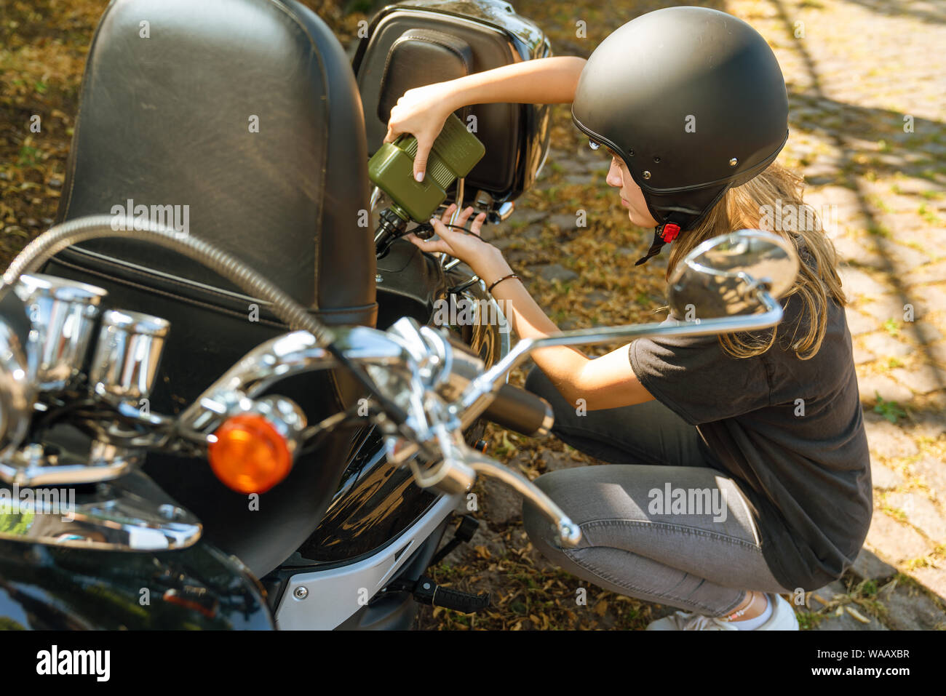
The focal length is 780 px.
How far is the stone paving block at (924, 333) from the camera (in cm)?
352.7
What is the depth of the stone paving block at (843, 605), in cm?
235.5
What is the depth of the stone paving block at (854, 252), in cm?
406.2
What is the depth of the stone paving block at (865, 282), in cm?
383.4
